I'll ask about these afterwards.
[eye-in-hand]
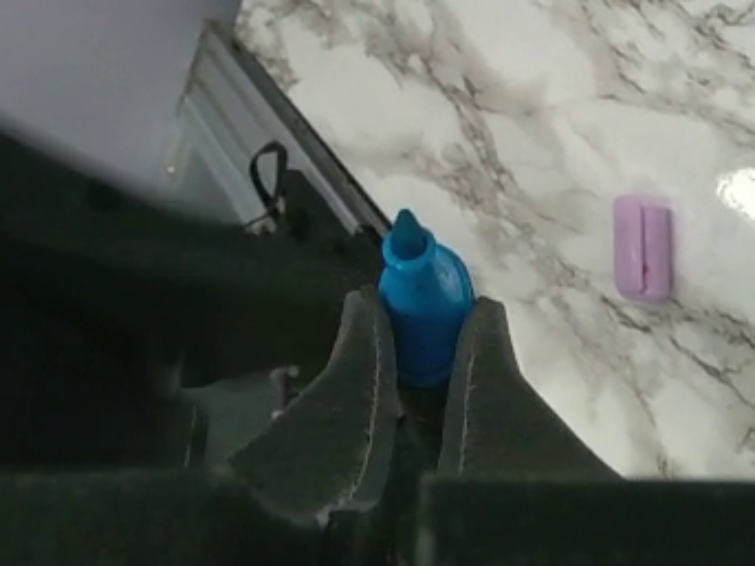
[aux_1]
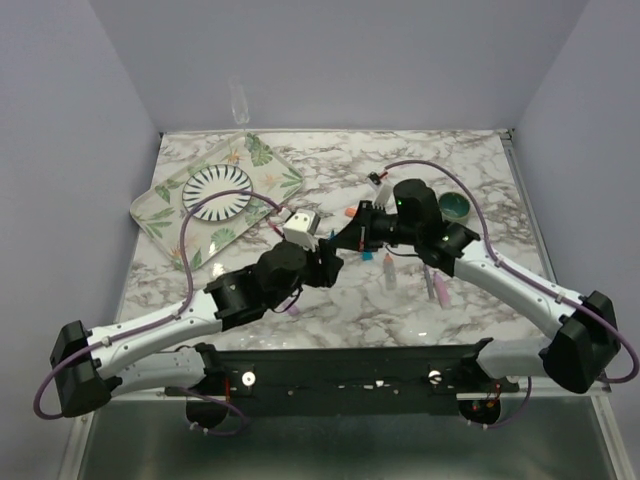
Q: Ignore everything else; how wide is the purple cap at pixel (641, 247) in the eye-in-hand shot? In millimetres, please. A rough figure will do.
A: 25 millimeters
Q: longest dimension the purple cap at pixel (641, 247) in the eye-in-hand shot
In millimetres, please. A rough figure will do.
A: 44 millimeters
